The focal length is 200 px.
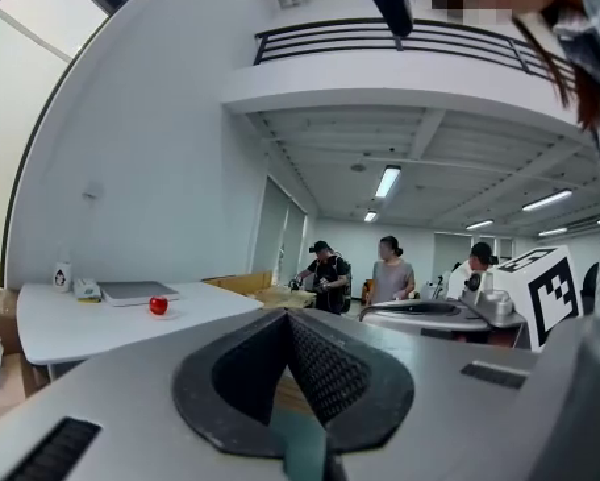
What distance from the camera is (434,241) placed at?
224.20 inches

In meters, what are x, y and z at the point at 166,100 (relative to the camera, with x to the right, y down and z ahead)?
(-0.928, -0.963, 0.997)

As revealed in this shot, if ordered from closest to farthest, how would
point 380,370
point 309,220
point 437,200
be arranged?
point 380,370
point 437,200
point 309,220

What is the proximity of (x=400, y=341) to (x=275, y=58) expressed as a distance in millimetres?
2634

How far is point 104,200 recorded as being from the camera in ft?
2.59

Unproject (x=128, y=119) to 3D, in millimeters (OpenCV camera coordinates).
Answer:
(-1014, -697, 788)

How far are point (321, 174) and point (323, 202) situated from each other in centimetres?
176.4

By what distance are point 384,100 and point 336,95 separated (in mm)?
410

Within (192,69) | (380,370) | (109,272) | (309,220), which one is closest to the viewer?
(380,370)

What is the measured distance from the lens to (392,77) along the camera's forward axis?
119.3 cm

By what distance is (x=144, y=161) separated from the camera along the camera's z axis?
0.98 metres

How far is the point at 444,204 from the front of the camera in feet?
13.45

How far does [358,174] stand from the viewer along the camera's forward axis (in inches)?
133.95

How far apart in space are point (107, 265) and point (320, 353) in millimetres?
1364

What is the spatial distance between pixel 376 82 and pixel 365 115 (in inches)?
27.21

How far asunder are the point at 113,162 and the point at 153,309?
33.62 inches

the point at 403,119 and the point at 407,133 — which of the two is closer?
the point at 403,119

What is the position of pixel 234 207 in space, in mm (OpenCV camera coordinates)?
(-728, -362, 2117)

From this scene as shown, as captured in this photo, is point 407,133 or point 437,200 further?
point 437,200

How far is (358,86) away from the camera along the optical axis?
126.0 cm

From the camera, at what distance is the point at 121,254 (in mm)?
948

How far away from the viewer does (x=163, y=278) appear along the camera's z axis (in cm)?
129.8

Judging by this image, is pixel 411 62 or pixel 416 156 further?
pixel 416 156
